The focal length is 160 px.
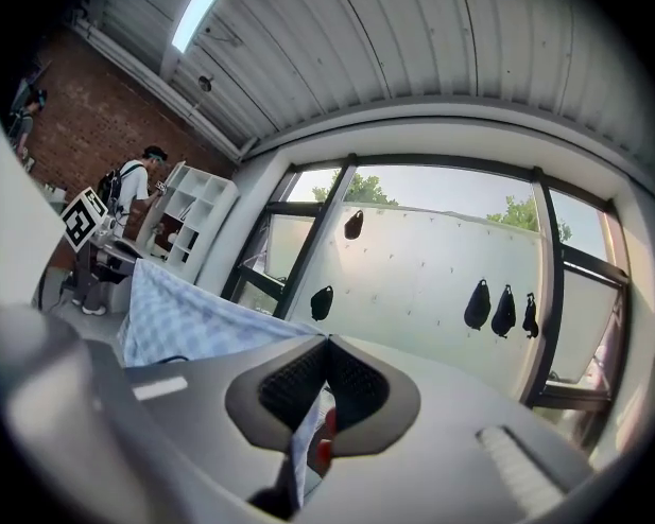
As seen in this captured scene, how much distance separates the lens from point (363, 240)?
1.15 metres

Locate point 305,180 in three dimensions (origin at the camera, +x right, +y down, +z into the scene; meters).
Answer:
(-0.273, -0.984, 1.800)

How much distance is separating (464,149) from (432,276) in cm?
102.1

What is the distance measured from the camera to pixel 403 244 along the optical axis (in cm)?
99.1

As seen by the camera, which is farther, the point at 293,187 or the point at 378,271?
the point at 293,187

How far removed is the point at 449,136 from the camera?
0.79 metres

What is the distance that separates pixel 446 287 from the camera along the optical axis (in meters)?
0.78

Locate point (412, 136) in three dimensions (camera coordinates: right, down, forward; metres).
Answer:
(0.657, -0.978, 0.952)

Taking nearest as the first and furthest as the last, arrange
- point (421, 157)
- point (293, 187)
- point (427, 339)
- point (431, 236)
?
point (427, 339) → point (431, 236) → point (421, 157) → point (293, 187)

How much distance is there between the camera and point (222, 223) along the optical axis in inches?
65.20

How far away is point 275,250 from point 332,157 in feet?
3.92

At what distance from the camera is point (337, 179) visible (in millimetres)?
1358

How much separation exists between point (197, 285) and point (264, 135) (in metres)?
2.19

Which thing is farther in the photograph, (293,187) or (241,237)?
(293,187)

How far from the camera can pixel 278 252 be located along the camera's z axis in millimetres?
1606

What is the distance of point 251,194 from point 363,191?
1.22 meters

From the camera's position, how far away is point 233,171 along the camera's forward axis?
221.3cm

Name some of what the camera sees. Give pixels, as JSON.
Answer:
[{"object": "person", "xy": [135, 189]}, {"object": "checked cloth", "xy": [181, 315]}]
